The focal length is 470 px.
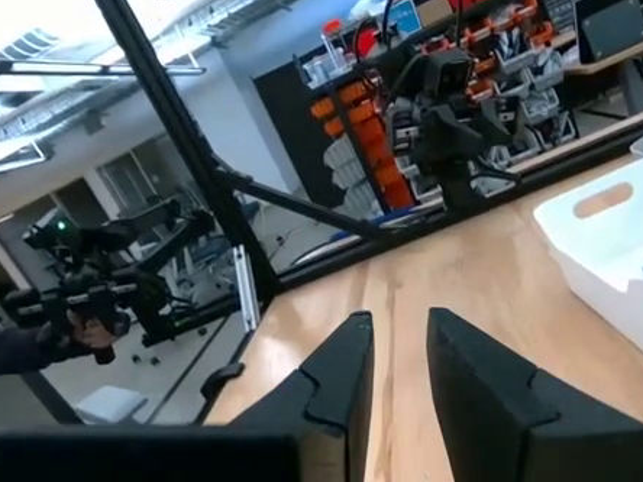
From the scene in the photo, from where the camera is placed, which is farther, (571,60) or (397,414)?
(571,60)

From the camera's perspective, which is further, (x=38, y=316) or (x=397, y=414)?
(x=38, y=316)

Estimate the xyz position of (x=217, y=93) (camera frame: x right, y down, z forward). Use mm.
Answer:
(-988, -1421, 4600)

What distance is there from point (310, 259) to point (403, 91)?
353 millimetres

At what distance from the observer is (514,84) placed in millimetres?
2150

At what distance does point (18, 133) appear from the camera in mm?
4649

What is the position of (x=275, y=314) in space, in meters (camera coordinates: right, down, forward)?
(-0.070, 0.115, 0.736)

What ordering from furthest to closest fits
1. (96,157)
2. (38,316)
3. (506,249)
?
(96,157) > (38,316) > (506,249)

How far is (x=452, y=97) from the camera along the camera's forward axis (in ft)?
1.89

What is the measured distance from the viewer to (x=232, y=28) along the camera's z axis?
4.37 meters

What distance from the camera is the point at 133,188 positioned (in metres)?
4.78

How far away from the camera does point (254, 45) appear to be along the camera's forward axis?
4.39 m

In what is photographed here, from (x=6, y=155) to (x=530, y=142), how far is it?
15.545 feet

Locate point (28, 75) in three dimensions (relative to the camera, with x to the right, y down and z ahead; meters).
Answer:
(-2.593, -1.464, 4.326)

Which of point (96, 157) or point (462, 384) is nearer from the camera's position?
point (462, 384)

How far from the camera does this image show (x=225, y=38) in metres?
4.42

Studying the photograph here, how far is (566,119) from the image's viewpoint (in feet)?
7.06

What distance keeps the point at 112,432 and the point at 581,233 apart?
47.4 centimetres

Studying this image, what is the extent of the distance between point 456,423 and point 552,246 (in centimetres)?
37.0

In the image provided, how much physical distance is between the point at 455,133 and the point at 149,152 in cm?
461.5

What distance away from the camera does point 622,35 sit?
1990mm

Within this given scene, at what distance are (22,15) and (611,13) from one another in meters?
3.86

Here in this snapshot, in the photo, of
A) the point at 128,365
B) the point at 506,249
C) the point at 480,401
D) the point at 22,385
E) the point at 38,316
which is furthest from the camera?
the point at 128,365
